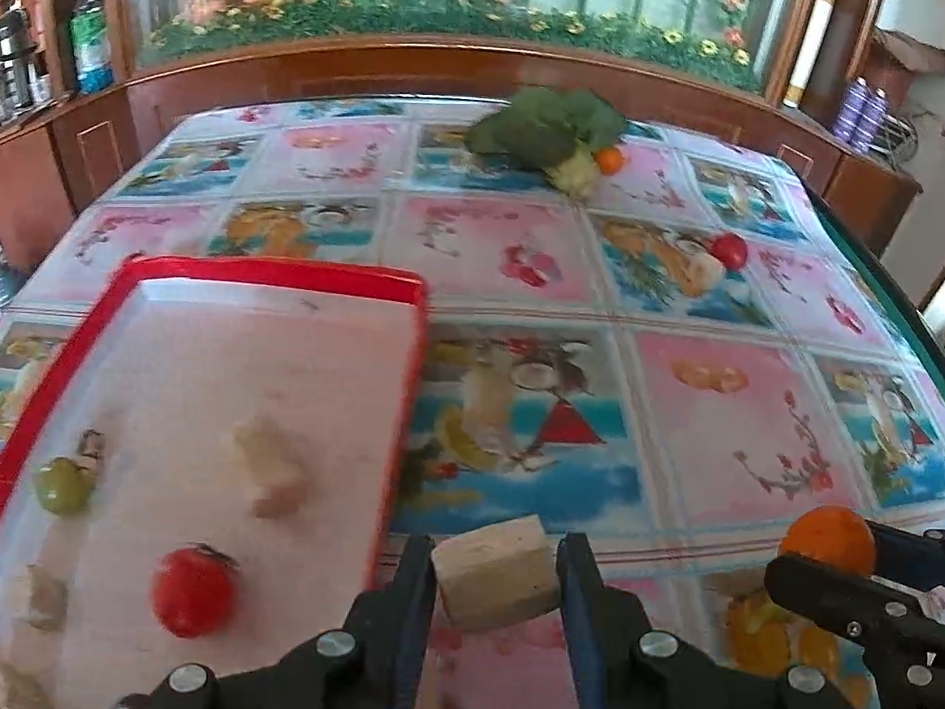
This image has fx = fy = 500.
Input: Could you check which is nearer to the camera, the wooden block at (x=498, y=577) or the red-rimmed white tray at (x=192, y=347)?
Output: the wooden block
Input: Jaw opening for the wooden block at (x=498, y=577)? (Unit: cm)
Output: 2.4 cm
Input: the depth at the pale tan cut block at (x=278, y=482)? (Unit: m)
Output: 0.175 m
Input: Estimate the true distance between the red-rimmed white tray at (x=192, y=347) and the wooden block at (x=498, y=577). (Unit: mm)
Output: 229 mm
